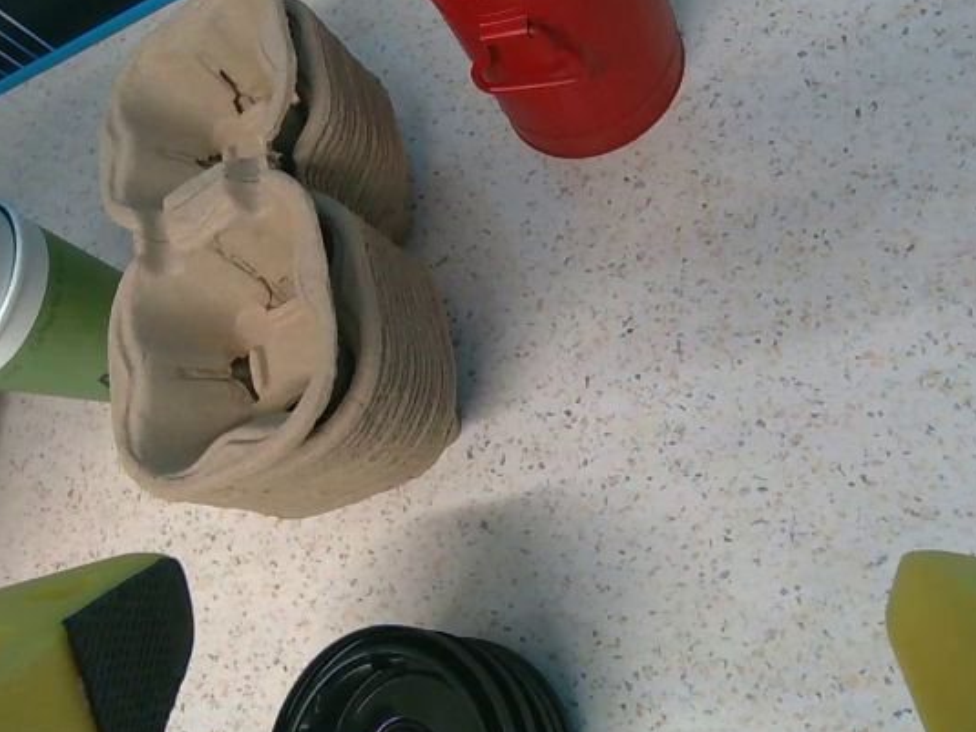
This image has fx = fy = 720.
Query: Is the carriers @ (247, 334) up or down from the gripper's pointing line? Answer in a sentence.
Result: To aim directly at the carriers @ (247, 334), the end effector must shift, in its own frame, down.
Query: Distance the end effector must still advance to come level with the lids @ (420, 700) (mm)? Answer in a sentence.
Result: Only counting the approach direction, the lids @ (420, 700) is forward of the fingertip plane by 88 millimeters.
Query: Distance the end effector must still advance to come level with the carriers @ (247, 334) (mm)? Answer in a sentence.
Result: Only counting the approach direction, the carriers @ (247, 334) is forward of the fingertip plane by 187 millimeters.
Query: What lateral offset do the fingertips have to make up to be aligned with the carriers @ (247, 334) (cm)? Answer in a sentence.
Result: The off-center distance of the carriers @ (247, 334) from the gripper centerline is 11.3 centimeters left.
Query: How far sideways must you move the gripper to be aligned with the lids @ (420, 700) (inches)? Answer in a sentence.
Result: With respect to the gripper tips, the lateral displacement of the lids @ (420, 700) is 1.4 inches left.
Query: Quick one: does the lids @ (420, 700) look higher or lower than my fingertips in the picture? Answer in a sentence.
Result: In the picture, the lids @ (420, 700) appears lower than the fingertips.
